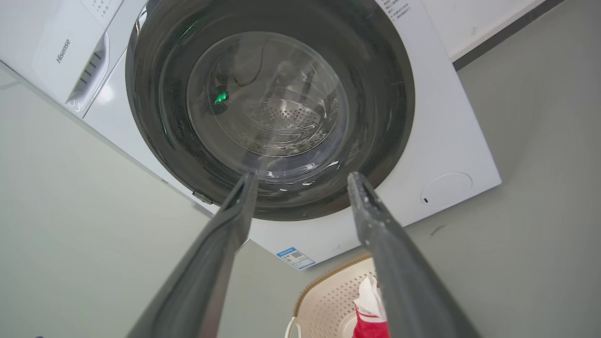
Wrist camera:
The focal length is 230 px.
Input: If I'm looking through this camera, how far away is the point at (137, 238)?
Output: 1.091 m.
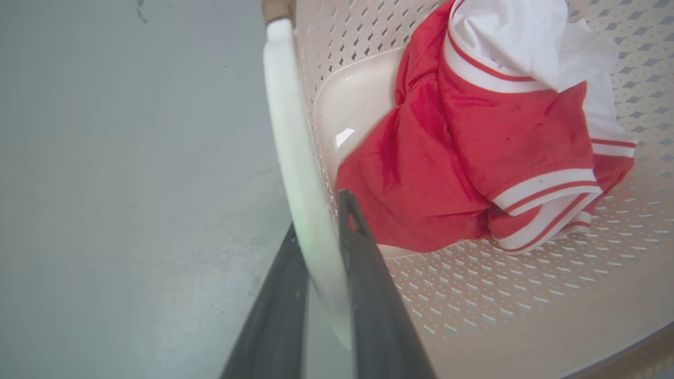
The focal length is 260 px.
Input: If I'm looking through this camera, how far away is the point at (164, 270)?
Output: 0.219 m.
